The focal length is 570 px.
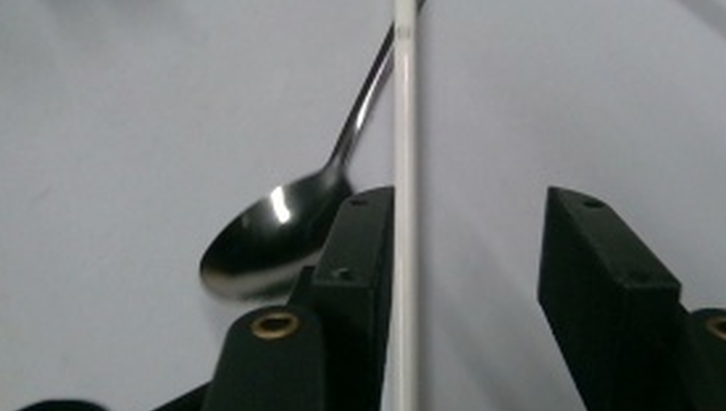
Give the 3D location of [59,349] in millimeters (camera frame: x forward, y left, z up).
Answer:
(165, 83, -39)

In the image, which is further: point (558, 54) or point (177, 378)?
point (558, 54)

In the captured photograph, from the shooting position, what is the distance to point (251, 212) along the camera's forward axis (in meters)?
0.16

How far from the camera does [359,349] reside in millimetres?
74

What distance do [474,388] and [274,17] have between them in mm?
145

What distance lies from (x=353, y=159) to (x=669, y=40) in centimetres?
10.5

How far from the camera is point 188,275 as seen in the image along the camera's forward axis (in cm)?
16.7

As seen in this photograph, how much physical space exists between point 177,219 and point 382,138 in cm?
6.6

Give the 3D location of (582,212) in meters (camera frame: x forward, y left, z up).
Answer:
(0.087, -0.035, -0.001)

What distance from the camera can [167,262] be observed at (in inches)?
6.71

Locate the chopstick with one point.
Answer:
(406, 256)

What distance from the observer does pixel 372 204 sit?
0.10m

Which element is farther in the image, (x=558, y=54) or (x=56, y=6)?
(x=56, y=6)

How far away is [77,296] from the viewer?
0.564 ft

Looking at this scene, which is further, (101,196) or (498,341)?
(101,196)

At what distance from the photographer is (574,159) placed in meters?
0.16

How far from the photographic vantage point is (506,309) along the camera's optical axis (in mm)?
143

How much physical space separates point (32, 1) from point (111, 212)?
0.12m
